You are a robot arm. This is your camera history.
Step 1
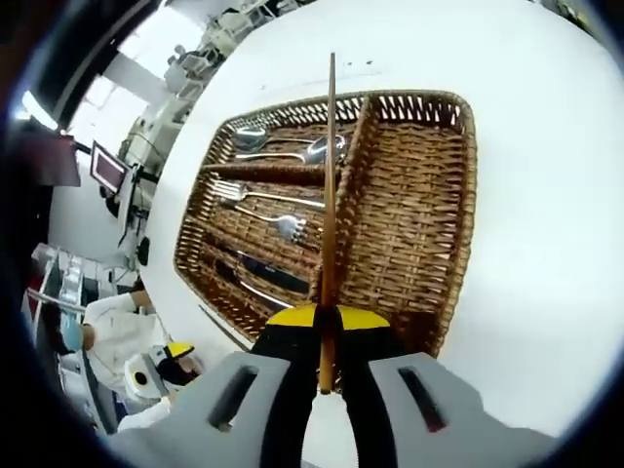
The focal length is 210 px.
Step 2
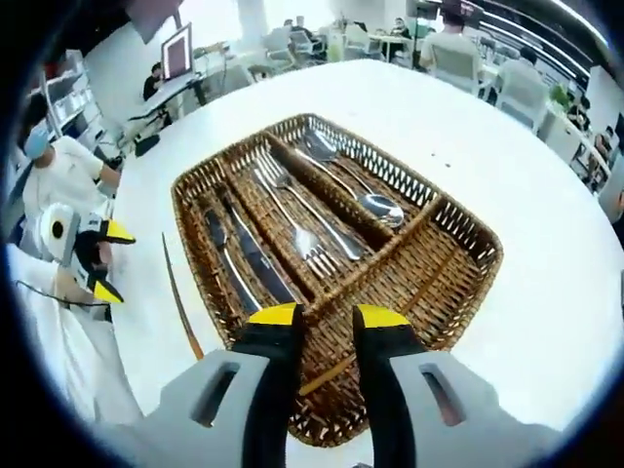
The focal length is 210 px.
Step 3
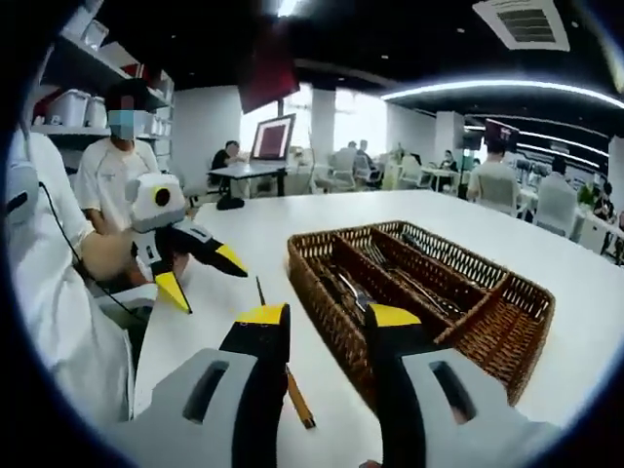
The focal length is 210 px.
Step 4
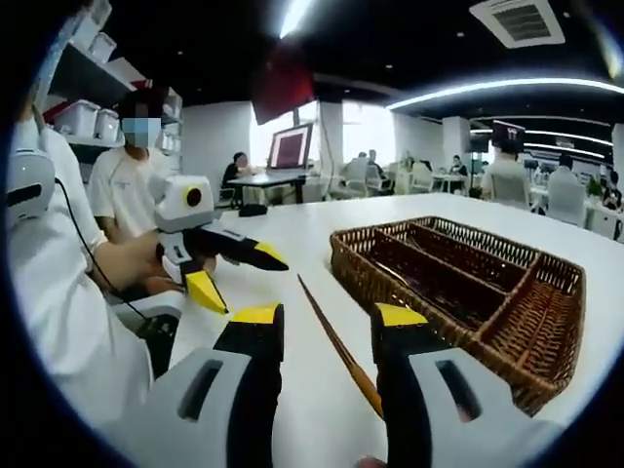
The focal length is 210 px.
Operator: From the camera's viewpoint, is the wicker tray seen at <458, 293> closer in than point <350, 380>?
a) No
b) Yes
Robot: a
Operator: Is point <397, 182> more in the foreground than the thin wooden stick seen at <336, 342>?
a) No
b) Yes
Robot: a
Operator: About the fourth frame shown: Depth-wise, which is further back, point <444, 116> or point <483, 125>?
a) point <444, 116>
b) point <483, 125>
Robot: a
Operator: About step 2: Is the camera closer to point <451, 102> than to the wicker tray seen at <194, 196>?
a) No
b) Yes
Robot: a
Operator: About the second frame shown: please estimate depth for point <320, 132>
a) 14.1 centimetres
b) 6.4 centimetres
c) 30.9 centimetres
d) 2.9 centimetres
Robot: c
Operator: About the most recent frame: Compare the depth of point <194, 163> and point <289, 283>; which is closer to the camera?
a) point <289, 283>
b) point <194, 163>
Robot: a
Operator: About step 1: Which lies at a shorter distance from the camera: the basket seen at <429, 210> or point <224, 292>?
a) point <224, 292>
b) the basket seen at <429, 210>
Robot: b
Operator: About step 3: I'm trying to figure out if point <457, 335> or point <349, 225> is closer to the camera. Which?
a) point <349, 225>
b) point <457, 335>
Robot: b
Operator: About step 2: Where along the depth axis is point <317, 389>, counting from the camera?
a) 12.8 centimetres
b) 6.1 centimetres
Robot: a
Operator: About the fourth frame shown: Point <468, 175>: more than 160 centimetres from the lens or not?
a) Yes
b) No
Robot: a
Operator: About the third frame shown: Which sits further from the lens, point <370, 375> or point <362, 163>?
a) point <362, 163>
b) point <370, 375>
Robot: a
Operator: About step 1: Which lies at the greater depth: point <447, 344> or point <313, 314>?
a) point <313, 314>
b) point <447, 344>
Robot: b
